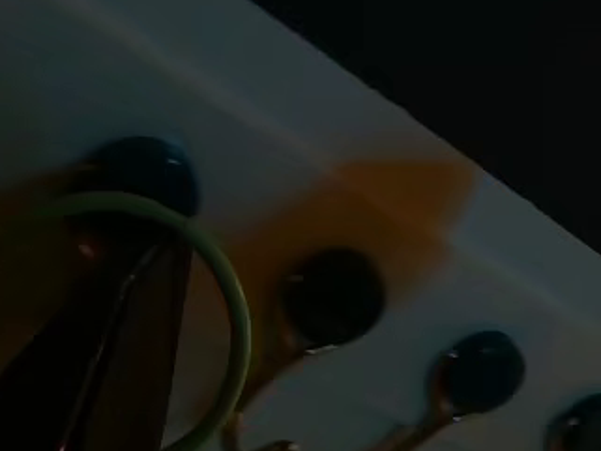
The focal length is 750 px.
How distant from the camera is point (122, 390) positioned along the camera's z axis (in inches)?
3.21

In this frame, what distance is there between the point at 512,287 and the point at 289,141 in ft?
0.205

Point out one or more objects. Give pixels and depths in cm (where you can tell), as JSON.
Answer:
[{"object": "green key ring", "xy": [236, 334]}, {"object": "hook knob", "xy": [141, 174], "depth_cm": 12.2}]

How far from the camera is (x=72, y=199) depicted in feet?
0.384

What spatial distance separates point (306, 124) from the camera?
5.14 inches

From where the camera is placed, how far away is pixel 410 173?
142mm

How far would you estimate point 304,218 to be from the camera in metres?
0.138

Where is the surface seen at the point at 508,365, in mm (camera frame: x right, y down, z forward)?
(46, 31, 169)

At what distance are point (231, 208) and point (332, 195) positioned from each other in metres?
0.019

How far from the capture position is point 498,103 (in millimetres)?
142

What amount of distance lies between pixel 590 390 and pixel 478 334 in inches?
1.64

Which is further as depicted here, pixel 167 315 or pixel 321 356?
pixel 321 356

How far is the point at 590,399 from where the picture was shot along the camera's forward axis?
18.6cm

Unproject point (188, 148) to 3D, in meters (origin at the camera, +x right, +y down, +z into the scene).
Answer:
(-0.018, -0.013, 0.125)

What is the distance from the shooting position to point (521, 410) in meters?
0.181

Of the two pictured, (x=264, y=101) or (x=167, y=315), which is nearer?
(x=167, y=315)

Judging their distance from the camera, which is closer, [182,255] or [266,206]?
[182,255]

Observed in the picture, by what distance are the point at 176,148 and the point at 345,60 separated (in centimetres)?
3.2
